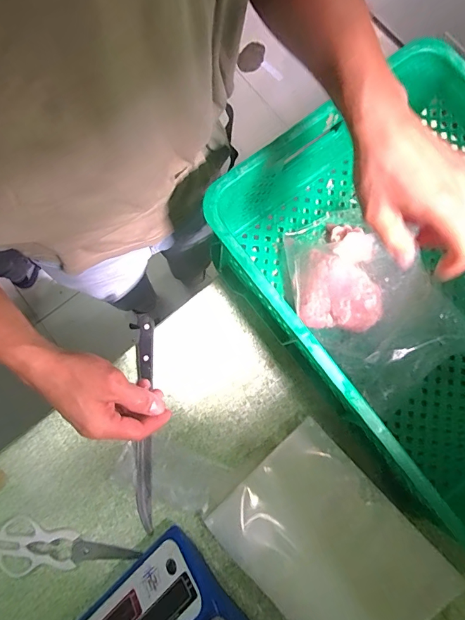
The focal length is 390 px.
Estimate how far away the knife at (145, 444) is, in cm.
55.2
